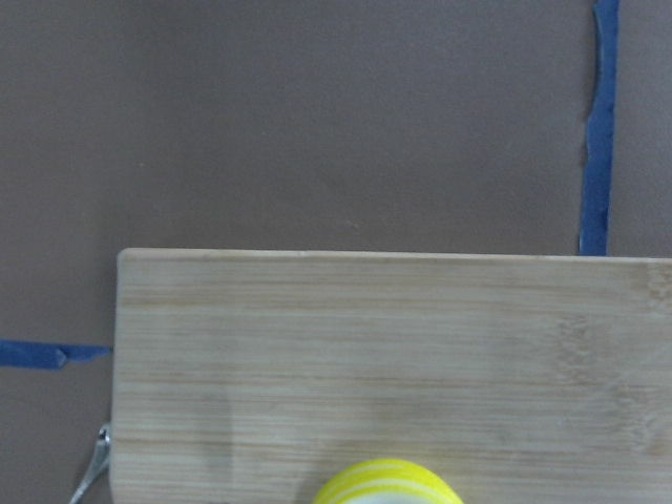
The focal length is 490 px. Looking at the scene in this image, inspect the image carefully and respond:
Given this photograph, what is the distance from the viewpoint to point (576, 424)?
0.160 metres

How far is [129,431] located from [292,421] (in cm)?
5.6

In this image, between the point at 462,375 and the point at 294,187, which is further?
the point at 294,187

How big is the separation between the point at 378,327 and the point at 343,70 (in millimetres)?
96

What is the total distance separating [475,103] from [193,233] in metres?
0.116

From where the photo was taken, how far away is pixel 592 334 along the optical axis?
0.525 ft

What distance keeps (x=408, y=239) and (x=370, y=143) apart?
39 mm

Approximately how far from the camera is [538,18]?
18.1cm

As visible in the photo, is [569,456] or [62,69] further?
[62,69]

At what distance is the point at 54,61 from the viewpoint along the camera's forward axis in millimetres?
188

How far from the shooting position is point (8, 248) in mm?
187

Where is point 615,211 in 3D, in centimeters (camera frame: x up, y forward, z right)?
(1.4, 17.8, 10.2)

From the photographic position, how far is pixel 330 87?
0.602 feet

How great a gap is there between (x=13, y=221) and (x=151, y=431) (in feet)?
0.323

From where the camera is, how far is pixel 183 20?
0.186 meters

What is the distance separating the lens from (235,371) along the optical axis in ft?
0.539

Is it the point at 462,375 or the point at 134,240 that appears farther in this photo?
the point at 134,240

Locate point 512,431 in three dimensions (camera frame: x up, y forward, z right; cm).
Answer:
(-6.0, 16.1, 5.8)

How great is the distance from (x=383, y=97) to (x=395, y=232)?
0.051m

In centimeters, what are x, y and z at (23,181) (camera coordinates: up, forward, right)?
(2.7, 18.7, -12.1)

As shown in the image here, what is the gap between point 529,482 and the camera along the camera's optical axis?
160mm
